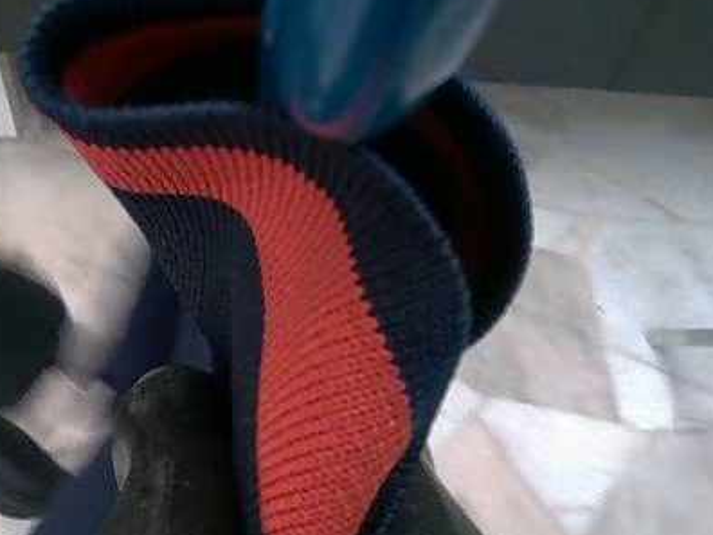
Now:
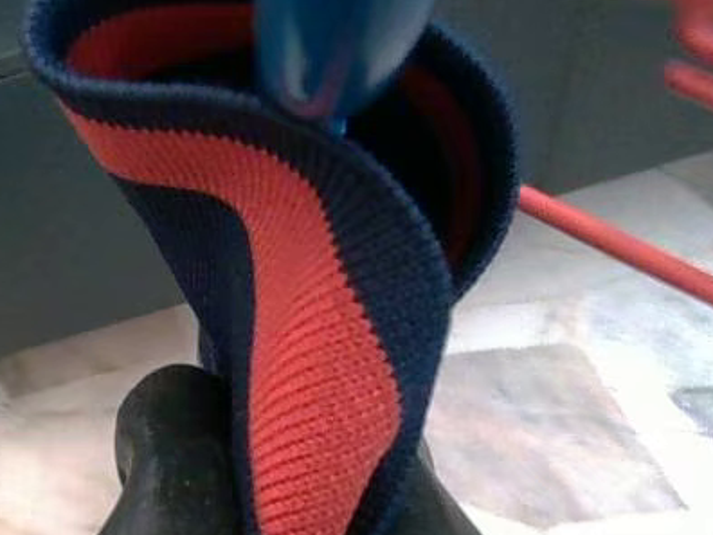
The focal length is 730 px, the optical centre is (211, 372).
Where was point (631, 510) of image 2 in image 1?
[571, 408]
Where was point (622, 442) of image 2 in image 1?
[587, 353]
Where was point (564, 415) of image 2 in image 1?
[546, 314]
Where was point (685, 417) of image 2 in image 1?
[652, 351]
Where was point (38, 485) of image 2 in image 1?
[43, 211]
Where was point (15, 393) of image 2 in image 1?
[48, 127]
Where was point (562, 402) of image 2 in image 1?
[549, 303]
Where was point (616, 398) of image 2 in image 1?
[598, 316]
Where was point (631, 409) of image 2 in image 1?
[607, 329]
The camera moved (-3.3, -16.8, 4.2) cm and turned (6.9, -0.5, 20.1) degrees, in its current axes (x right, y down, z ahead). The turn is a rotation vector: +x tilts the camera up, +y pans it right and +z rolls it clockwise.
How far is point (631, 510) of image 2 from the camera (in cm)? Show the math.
In image 1: (571, 408)
Lens distortion: small
Without the rotation = (571, 408) rotated by (-6.9, 0.5, -20.1) degrees = (585, 367)
Disparity in y = 367 - 510 = -143 px
Pixels from centre = 367 - 372 = -5 px
Depth = (focal length * move down - pixels from centre * move ahead) / disparity = (730 * (-16.8) - (-5) * 4.2) / (-143) = (-12264 - (-21)) / (-143) = -12243 / (-143) = 85.6 cm
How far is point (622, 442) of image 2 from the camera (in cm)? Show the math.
In image 1: (587, 353)
Lens distortion: small
Without the rotation = (587, 353) rotated by (-6.9, 0.5, -20.1) degrees = (578, 310)
Disparity in y = 310 - 442 = -132 px
Pixels from centre = 310 - 372 = -62 px
Depth = (focal length * move down - pixels from centre * move ahead) / disparity = (730 * (-16.8) - (-62) * 4.2) / (-132) = (-12264 - (-260.4)) / (-132) = -12003.6 / (-132) = 90.9 cm
